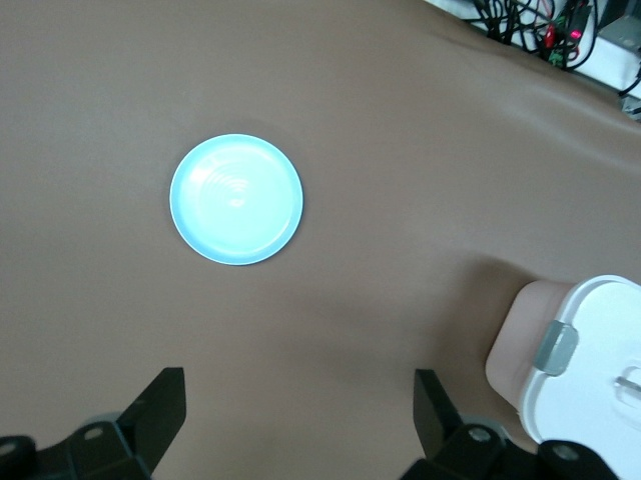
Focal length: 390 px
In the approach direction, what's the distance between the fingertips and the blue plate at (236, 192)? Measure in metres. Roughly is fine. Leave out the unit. 0.41
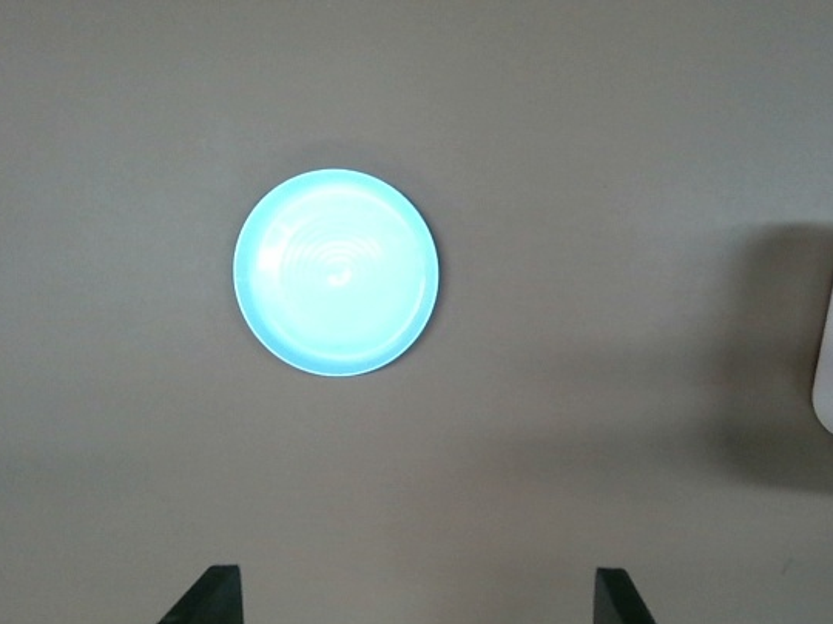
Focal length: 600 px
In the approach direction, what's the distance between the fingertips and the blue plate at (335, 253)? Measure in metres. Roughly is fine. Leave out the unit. 0.40
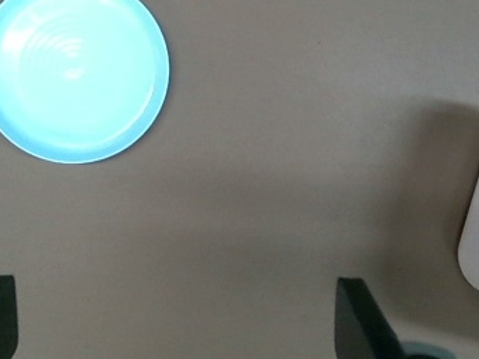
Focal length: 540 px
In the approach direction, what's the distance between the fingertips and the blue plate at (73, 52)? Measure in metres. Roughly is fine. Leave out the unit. 0.39
